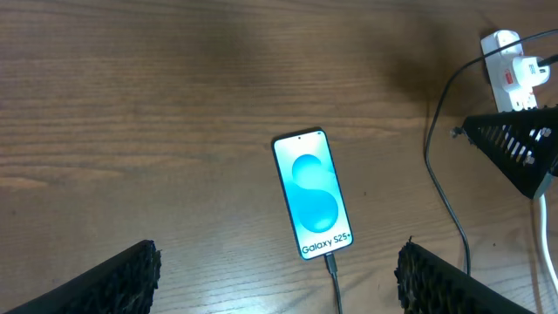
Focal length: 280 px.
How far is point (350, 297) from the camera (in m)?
0.37
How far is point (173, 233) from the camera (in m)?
0.33
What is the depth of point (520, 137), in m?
0.21
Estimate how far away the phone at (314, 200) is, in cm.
36.4
